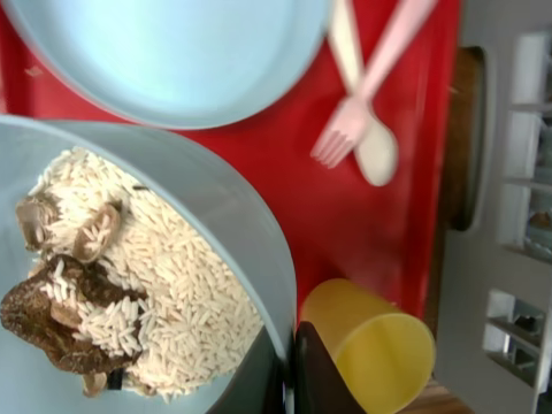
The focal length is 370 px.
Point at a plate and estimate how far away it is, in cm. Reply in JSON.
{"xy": [182, 63], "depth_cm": 23.8}
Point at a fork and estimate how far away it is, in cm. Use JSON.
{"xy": [340, 137], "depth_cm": 26.3}
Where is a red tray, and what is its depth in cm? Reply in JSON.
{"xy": [358, 228], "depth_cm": 30.4}
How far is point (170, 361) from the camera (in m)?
0.124
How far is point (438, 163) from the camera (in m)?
0.297
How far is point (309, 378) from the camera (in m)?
0.064
